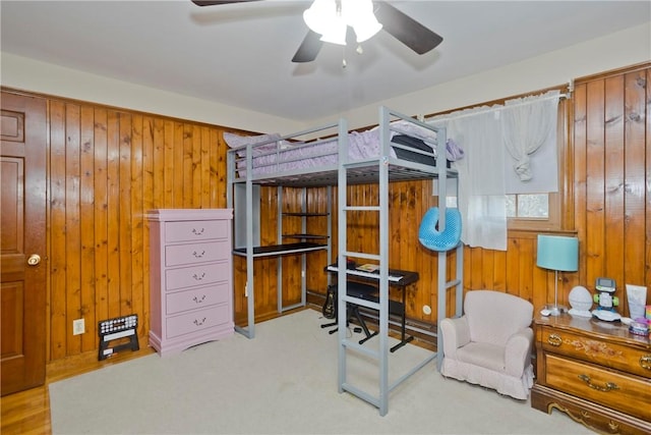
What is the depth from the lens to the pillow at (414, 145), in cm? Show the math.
Opposite edges: (391, 141), (434, 151)
Physical size across the line of sight ≈ 34.3 cm
Apparent size = √((434 − 391)² + (151 − 141)²) = 44 px
Focal length ≈ 320 px
Depth = focal length × physical size / apparent size = 320 × 34.3 / 44 = 249.5 cm
